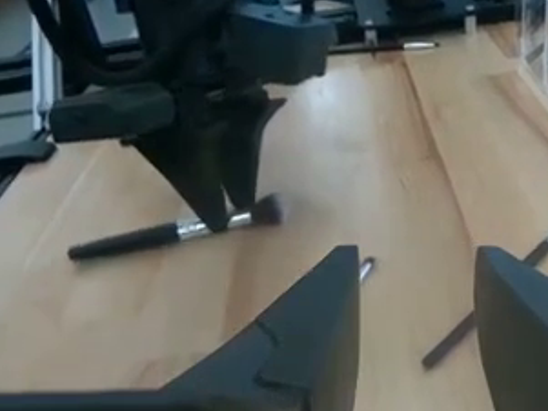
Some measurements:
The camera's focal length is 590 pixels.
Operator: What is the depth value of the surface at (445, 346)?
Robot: In camera coordinates, the surface at (445, 346) has a depth of 27.0 centimetres.
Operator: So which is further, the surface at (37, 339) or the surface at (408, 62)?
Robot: Comparing how far the surface at (37, 339) and the surface at (408, 62) are from the camera, the farther is the surface at (408, 62).
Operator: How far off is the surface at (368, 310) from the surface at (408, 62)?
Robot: The distance from the surface at (408, 62) to the surface at (368, 310) is 32.4 centimetres.
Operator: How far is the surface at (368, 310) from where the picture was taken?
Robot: The z-distance from the camera to the surface at (368, 310) is 30.2 centimetres.
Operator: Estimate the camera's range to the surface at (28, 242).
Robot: As far as I can tell, the surface at (28, 242) is 42.4 centimetres from the camera.
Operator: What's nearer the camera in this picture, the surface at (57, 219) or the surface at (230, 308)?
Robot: In the comparison between the surface at (57, 219) and the surface at (230, 308), the closer to the camera is the surface at (230, 308).
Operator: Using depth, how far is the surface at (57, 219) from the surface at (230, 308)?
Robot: Measured in 3D, the distance from the surface at (57, 219) to the surface at (230, 308) is 17.6 centimetres.
